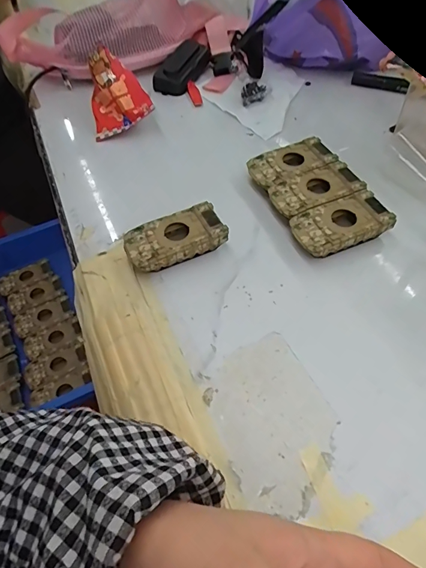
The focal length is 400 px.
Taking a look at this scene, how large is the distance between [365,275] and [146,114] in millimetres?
344

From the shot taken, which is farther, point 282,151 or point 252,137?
point 252,137

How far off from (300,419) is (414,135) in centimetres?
36.9

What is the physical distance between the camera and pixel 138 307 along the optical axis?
36.4 centimetres

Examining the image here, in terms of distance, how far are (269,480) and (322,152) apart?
1.138 feet

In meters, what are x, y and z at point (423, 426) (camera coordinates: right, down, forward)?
(0.158, 0.107, 0.298)

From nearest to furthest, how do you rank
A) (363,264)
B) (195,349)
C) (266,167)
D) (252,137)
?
(195,349)
(363,264)
(266,167)
(252,137)

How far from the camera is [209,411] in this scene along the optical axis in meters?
0.308

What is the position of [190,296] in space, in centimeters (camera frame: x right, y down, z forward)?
(-2.1, 1.2, 37.2)

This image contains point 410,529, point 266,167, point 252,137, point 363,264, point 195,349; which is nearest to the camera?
point 410,529

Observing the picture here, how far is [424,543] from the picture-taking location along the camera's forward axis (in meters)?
0.255

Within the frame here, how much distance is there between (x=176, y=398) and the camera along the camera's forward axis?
0.309m

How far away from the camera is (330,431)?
0.298 metres

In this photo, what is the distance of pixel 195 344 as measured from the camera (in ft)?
1.121

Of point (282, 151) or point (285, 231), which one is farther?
point (282, 151)

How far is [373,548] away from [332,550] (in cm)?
2.5

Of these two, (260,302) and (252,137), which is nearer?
(260,302)

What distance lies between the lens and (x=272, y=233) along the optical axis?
1.357 ft

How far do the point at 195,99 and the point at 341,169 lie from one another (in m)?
0.254

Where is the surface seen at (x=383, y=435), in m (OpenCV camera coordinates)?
(0.127, 0.113, 0.295)

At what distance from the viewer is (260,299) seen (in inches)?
14.53

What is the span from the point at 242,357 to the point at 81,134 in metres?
0.392

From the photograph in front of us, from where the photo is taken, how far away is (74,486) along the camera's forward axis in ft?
0.597
